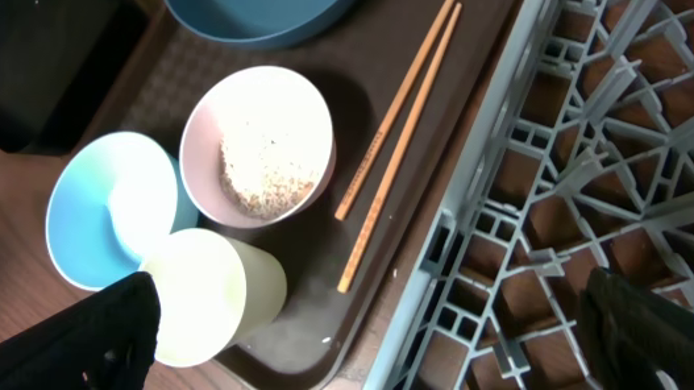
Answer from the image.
**A stop to keep the white cup from being dragged toward the gripper should go on which side of the white cup, left or right, in the camera's view?**
Right.

**Which side edge of the frame is the white cup closest to: right or left?**
Left.

